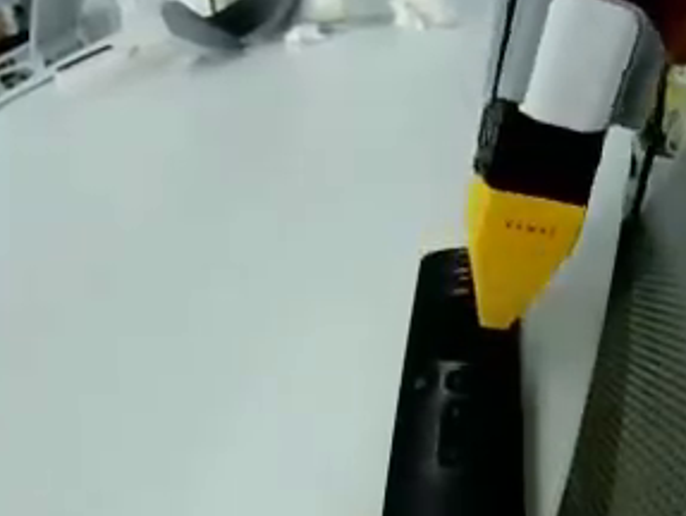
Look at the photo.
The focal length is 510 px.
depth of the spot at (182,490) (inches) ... 5.8
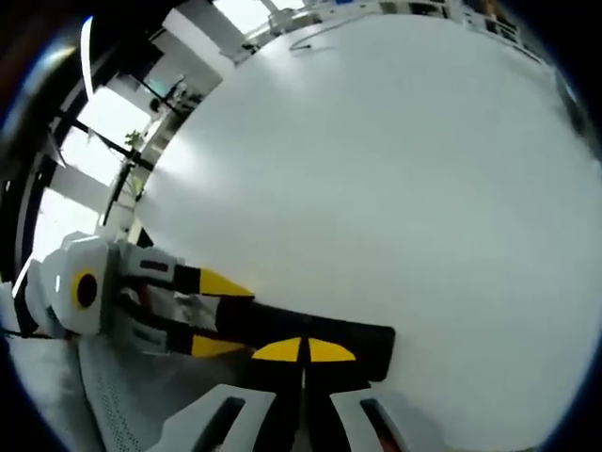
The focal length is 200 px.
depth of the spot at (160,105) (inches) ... 78.8
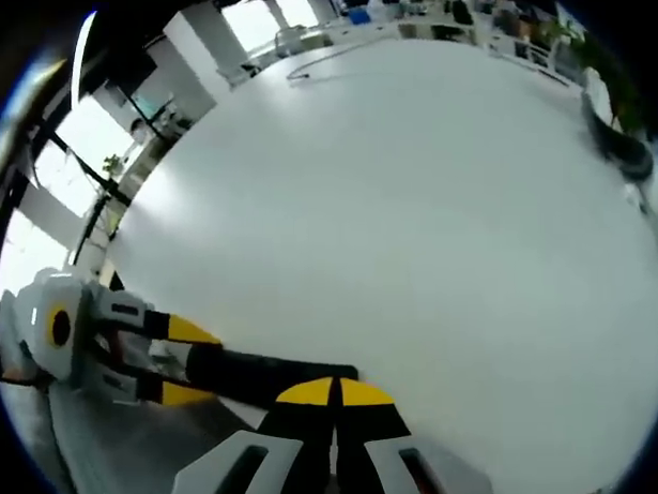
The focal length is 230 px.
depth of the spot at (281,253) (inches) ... 7.6
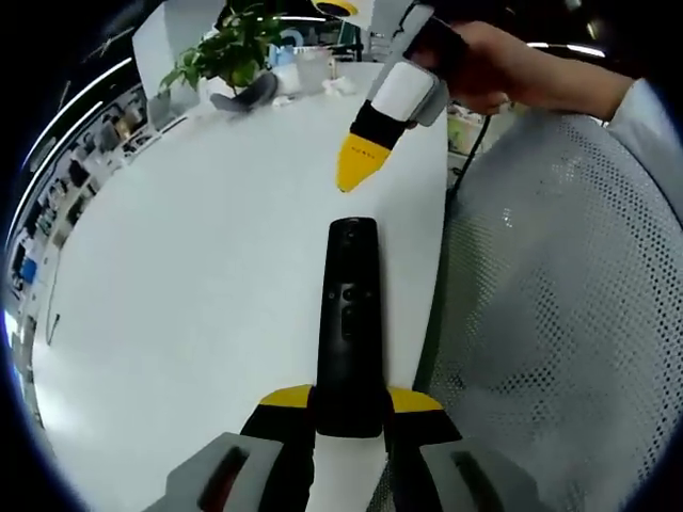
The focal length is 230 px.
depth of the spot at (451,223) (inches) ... 7.8
